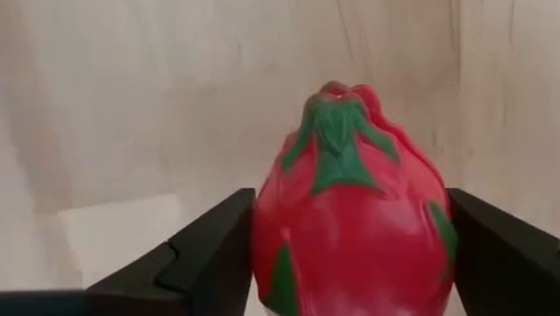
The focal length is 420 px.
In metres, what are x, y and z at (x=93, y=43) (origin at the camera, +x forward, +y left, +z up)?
(0.129, 0.056, 0.035)

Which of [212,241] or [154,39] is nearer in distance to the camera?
[212,241]

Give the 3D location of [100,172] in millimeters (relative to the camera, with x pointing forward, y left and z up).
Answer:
(141, 58, -5)

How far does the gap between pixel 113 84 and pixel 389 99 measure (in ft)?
0.281

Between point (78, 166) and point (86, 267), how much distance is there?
3.7 centimetres

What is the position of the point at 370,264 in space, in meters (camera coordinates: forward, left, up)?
(0.075, -0.016, -0.019)

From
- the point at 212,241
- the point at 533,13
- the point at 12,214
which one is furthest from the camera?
the point at 12,214

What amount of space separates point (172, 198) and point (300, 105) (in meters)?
0.053

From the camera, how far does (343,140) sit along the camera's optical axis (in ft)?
0.259

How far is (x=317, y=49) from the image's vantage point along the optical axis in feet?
0.411

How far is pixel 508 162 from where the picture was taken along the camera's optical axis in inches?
5.19

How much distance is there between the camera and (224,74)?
0.129m

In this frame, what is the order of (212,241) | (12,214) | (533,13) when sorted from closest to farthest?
(212,241), (533,13), (12,214)

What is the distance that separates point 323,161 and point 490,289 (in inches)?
1.67

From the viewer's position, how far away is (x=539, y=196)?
5.30 inches

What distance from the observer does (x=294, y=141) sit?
3.45 inches

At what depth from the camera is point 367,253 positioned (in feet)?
0.246

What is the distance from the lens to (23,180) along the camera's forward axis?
144 millimetres

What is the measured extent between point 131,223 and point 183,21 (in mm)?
69

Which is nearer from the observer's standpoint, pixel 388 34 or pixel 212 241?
pixel 212 241

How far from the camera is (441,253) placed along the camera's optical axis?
7.9 cm

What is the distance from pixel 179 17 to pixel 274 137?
4.6cm
